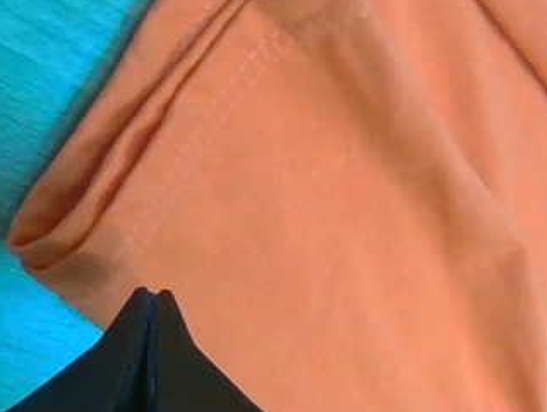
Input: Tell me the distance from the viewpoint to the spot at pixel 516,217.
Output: Roughly 25.7 centimeters.
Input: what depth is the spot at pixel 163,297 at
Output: Roughly 13.7 centimeters.
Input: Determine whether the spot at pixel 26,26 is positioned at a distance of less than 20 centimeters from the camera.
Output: Yes.
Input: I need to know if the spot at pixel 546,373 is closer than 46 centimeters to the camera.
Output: Yes.
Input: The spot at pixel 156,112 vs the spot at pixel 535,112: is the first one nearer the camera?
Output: Yes.
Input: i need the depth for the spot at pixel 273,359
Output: Roughly 20.6 centimeters.
